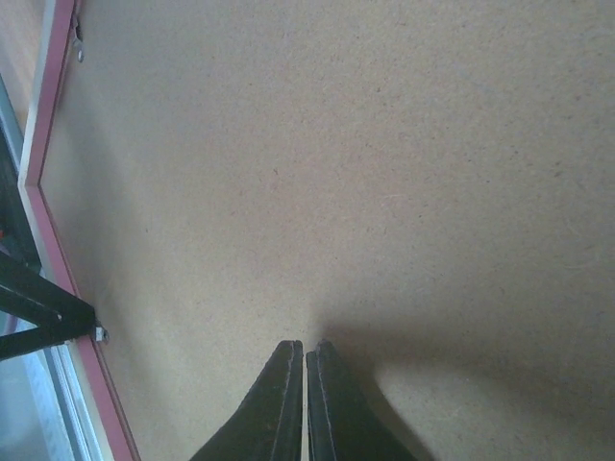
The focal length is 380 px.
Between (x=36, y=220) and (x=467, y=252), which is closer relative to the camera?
(x=467, y=252)

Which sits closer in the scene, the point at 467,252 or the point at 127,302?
the point at 467,252

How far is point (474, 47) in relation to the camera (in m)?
0.07

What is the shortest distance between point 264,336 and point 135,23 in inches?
5.20

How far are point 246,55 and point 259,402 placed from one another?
9.1 centimetres

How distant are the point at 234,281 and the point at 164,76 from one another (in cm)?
8.1

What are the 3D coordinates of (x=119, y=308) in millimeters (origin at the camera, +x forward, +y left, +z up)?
(187, 92, -40)

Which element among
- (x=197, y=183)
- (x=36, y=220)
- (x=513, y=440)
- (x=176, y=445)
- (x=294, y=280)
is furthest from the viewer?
(x=36, y=220)

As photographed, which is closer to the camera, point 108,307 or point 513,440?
point 513,440

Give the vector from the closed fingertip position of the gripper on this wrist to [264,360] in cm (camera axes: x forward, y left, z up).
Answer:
(1.8, 1.3, -0.6)

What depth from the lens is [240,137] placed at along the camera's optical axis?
112 millimetres

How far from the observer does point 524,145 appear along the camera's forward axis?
0.06 meters

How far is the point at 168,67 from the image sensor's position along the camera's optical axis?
0.447 feet

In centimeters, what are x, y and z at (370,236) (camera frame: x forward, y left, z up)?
(8.4, -1.5, -0.2)

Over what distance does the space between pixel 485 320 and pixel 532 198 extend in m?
0.02

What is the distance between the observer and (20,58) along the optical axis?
28.8 cm

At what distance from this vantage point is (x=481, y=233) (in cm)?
6.8

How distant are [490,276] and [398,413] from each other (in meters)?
0.04

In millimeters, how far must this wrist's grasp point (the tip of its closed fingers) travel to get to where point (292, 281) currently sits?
21

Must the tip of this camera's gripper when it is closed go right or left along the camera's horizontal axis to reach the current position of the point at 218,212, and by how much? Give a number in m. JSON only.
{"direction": "left", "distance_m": 0.029}

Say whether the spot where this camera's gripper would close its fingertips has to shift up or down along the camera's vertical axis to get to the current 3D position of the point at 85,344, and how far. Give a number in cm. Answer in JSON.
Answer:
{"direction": "down", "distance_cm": 3.3}

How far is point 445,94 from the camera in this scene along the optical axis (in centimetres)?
7.1

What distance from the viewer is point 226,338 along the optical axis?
0.419 ft

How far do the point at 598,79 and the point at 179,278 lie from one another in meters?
0.14

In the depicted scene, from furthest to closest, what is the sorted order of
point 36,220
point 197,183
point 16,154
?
point 16,154 > point 36,220 > point 197,183

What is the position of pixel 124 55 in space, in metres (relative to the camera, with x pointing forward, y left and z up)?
(0.159, 0.077, 0.073)

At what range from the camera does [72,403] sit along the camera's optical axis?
266 mm
